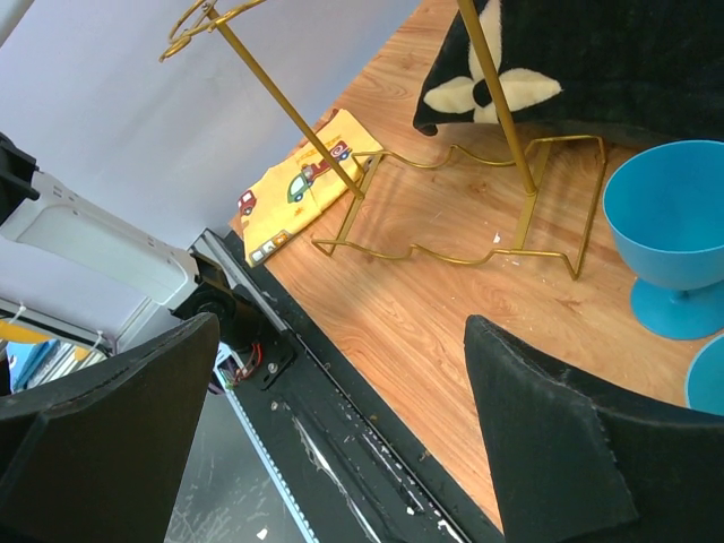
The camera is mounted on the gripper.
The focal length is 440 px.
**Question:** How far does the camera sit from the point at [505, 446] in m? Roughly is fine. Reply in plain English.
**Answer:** It's about 0.11m away.

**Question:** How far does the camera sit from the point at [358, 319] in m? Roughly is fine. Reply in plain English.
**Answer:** It's about 0.57m away.

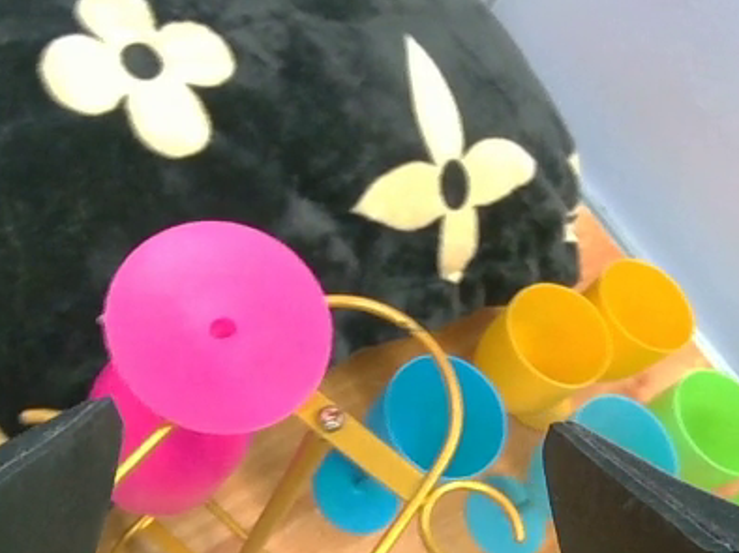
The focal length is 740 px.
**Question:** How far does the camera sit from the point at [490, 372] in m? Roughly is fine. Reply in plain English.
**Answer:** It's about 0.53m away.

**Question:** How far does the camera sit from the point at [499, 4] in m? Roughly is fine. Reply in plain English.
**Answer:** It's about 0.97m away.

